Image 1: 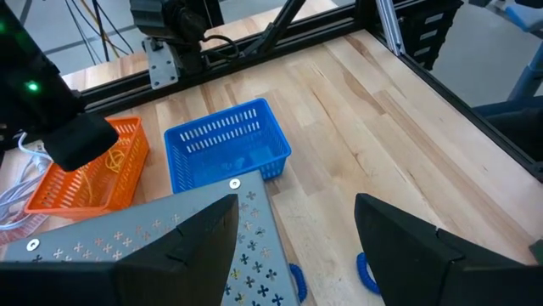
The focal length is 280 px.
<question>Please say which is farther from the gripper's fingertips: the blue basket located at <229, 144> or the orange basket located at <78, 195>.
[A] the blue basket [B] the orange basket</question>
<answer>[B] the orange basket</answer>
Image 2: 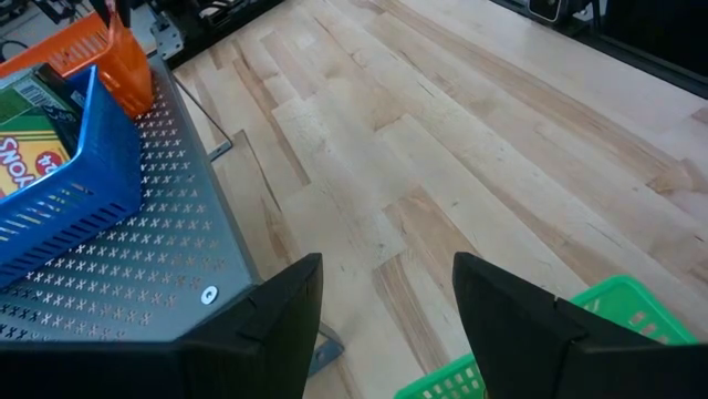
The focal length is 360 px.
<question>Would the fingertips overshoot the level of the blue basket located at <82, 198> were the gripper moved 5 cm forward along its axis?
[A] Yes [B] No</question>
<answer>[B] No</answer>
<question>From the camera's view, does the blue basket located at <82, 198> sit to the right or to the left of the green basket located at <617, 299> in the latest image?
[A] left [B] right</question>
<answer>[A] left</answer>
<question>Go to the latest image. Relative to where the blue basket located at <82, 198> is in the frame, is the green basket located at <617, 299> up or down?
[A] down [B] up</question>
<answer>[A] down</answer>
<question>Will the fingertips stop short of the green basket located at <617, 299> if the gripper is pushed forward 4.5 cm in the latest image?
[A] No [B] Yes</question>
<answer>[B] Yes</answer>
